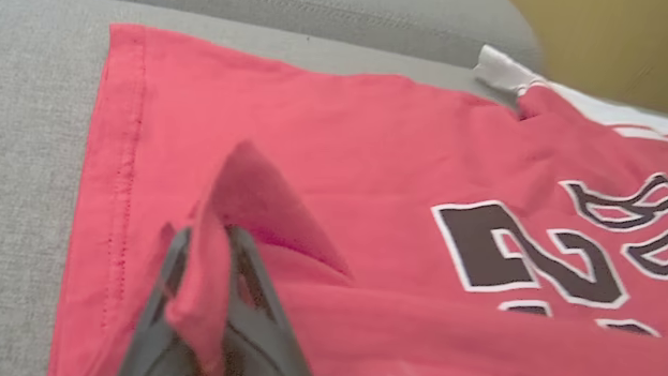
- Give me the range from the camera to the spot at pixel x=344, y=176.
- 23.2 cm
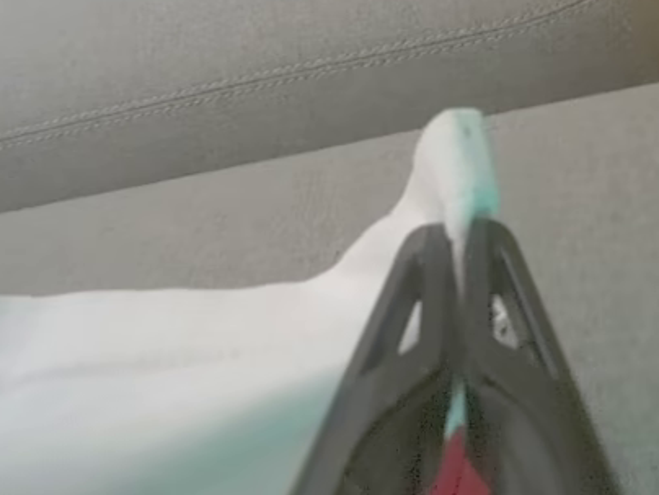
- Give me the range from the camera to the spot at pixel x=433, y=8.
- 47.0 cm
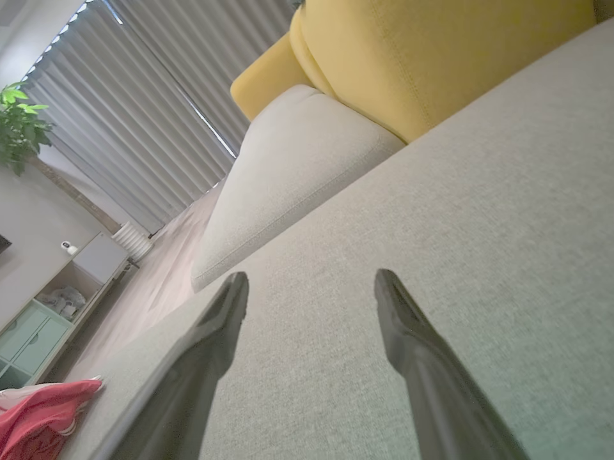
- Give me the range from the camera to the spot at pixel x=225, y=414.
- 23.4 cm
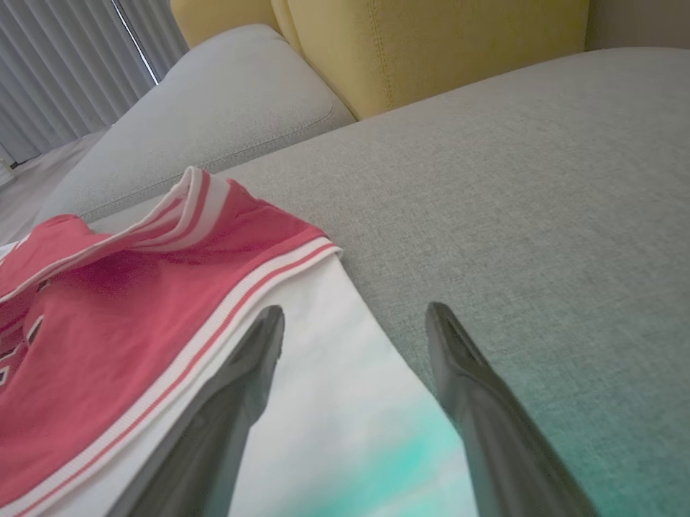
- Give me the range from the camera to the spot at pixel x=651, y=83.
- 24.9 cm
